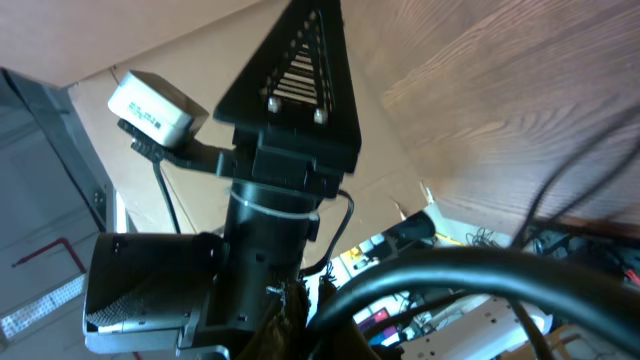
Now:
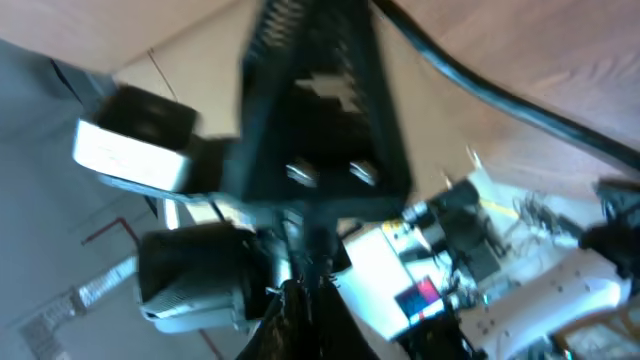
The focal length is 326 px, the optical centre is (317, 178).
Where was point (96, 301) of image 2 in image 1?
[21, 332]
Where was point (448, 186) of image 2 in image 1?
[403, 219]
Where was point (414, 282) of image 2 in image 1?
[372, 314]
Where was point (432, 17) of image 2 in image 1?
[390, 61]
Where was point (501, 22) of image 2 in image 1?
[448, 72]
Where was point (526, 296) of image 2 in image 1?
[463, 328]
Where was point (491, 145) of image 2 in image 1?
[442, 182]
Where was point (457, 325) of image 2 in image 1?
[399, 355]
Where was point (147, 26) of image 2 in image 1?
[112, 44]
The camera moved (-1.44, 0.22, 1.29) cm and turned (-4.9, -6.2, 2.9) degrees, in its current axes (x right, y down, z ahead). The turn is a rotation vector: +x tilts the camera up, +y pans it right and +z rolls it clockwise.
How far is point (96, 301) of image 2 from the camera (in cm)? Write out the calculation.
Match in image 1: (21, 332)
Lens distortion: small
Corrected for the turn = (21, 332) rotated by (4.9, 6.2, -2.9) degrees = (95, 300)
Disparity in x = 95 - 96 = -1 px, too small to triangulate
Depth: about 309.6 cm
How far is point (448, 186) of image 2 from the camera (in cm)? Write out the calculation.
Match in image 1: (403, 219)
Lens distortion: small
Corrected for the turn = (403, 219) rotated by (4.9, 6.2, -2.9) degrees = (443, 186)
Disparity in x = 443 - 448 = -5 px, too small to triangulate
Depth: about 98.5 cm
